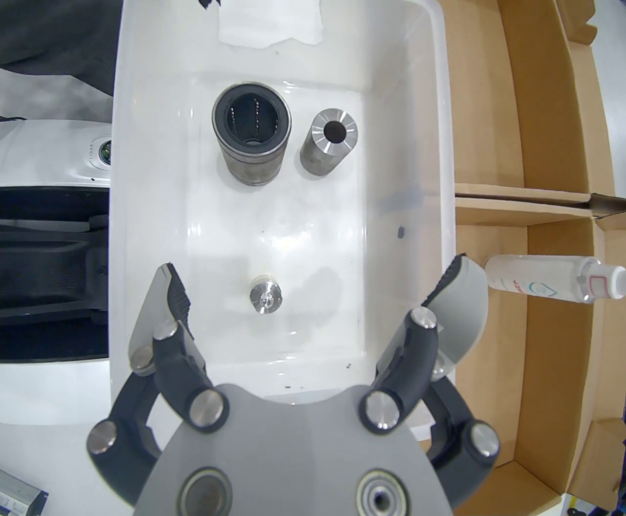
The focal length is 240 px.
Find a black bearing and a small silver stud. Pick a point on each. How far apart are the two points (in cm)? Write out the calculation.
Black bearing: pixel (251, 133), depth ≈ 18.7 cm
Small silver stud: pixel (265, 297), depth ≈ 17.0 cm
Offset across the image ≈ 12.9 cm
Depth offset = 18.7 - 17.0 = 1.7 cm
Straight-line distance = sqrt(offset across the image^2 + depth offset^2) = sqrt(12.9^2 + 1.7^2) = 13.0 cm
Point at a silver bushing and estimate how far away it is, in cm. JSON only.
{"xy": [329, 141], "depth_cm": 19.0}
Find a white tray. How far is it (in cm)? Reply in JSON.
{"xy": [196, 220], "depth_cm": 20.9}
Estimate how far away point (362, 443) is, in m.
0.051
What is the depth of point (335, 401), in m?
0.060
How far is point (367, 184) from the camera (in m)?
0.237
